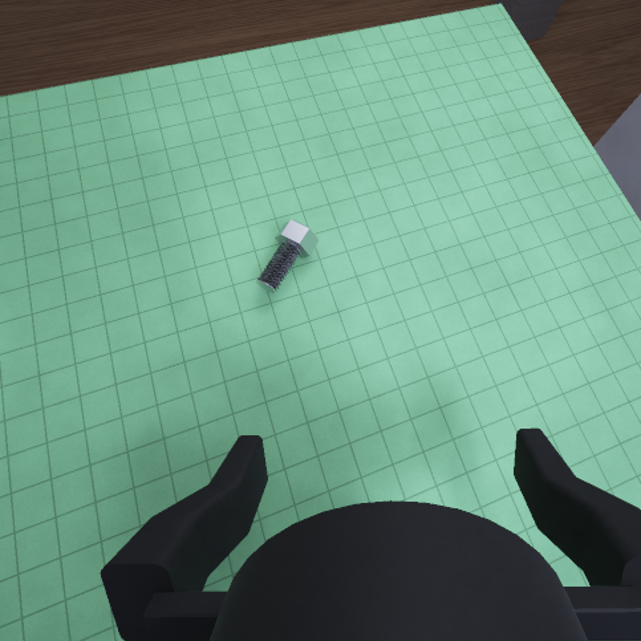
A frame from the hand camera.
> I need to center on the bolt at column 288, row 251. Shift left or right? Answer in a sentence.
It's left for the bolt at column 288, row 251.
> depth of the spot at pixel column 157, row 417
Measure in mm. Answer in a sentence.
That's 190 mm.
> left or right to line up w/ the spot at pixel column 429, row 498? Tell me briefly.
Confirmed: right.
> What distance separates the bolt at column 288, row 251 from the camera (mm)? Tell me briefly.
209 mm.
